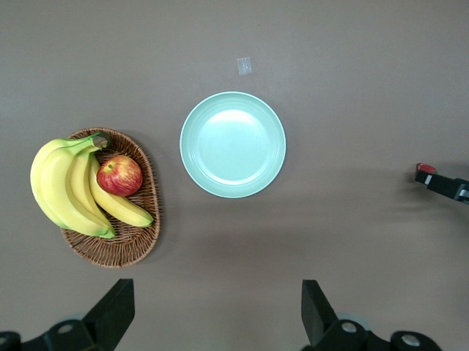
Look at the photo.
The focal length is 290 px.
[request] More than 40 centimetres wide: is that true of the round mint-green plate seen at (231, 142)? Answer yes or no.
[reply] no
